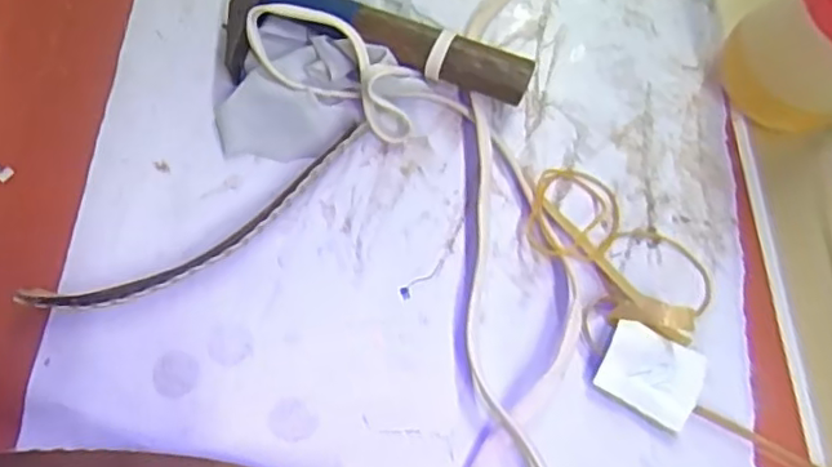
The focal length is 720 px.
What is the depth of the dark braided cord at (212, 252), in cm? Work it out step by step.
Endpoints: (18, 303), (367, 129)
Real size: about 18.4 cm
Size in the image = sqrt((367 - 18)^2 + (303 - 129)^2) = 390 px
Depth = focal length * real size / size in the image = 720 * 18.4 / 390 = 34.0 cm
